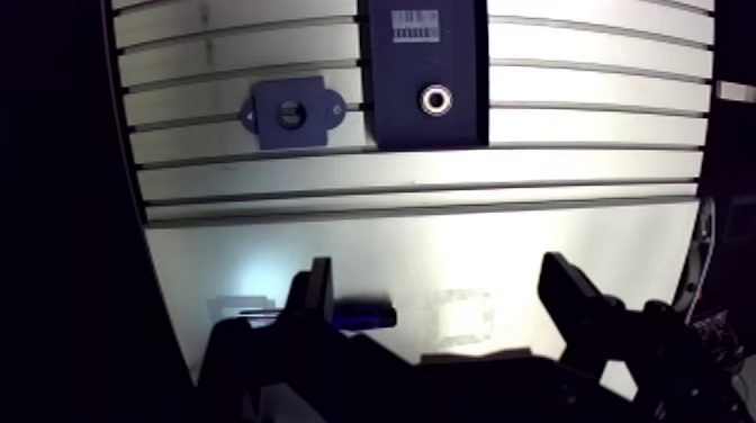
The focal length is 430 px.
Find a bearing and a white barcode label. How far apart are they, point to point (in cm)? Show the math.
Bearing: at (437, 99), depth ≈ 46.0 cm
White barcode label: at (416, 25), depth ≈ 43.0 cm
Offset in the image plane ≈ 8.0 cm
Depth offset = 46.0 - 43.0 = 3.0 cm
Distance = sqrt(offset in the image plane^2 + depth offset^2) = sqrt(8.0^2 + 3.0^2) = 8.5 cm
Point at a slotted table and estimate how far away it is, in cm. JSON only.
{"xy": [584, 169], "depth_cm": 49.9}
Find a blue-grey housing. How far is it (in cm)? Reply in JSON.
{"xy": [289, 111], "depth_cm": 46.7}
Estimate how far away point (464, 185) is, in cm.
51.1
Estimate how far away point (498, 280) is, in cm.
54.8
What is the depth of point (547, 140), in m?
0.485
